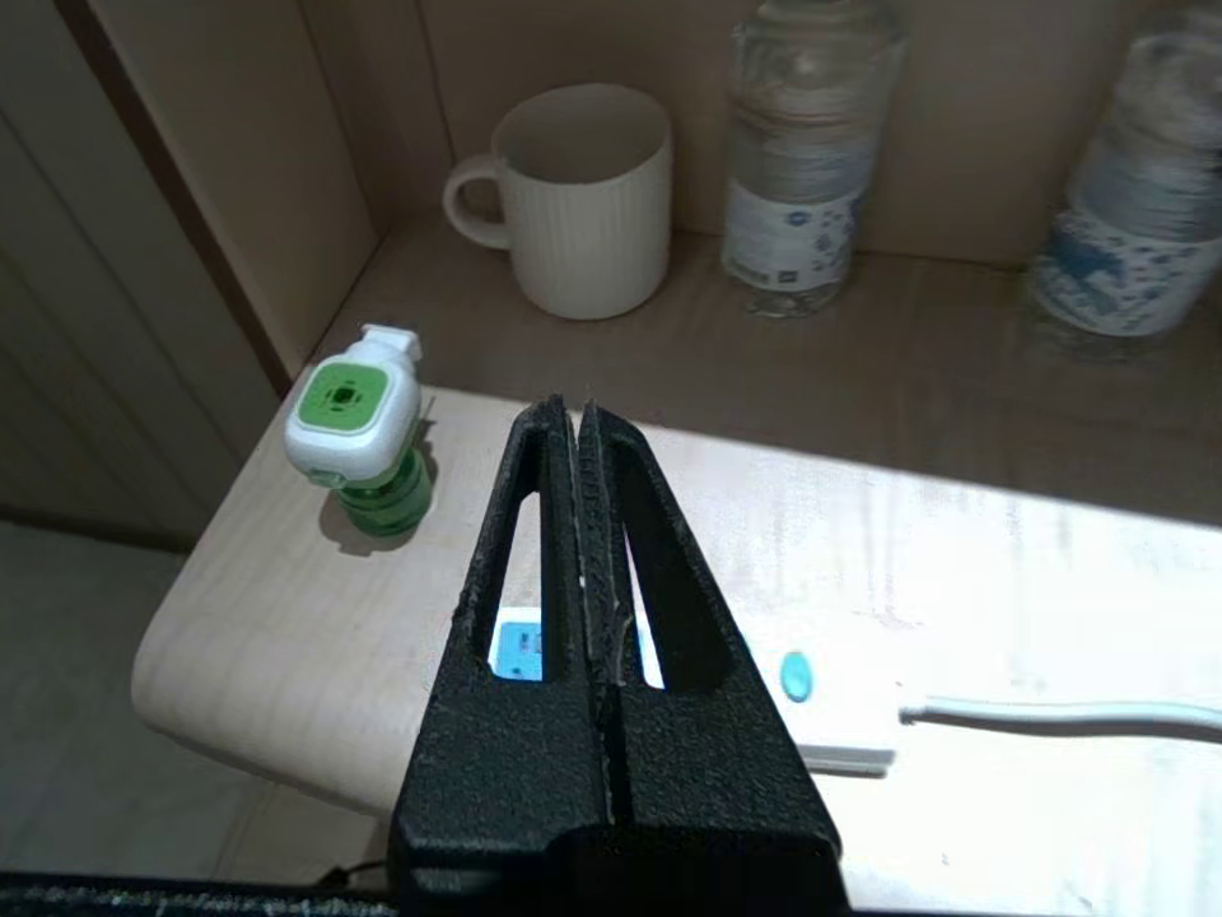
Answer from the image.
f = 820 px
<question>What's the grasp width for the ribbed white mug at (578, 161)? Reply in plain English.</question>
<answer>Something like 4.6 inches.</answer>
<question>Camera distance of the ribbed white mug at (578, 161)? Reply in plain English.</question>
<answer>Estimated at 17.6 inches.</answer>
